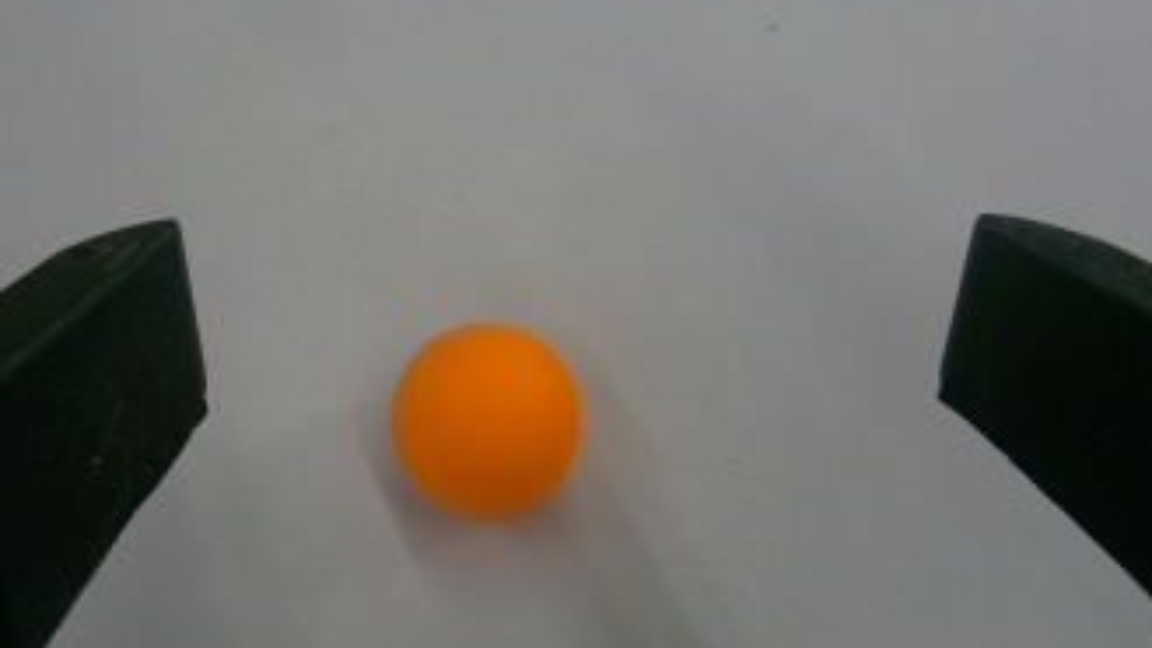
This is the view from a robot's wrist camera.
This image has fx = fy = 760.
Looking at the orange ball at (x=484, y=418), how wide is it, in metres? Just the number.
0.039

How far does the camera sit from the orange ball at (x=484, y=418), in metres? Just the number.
0.149

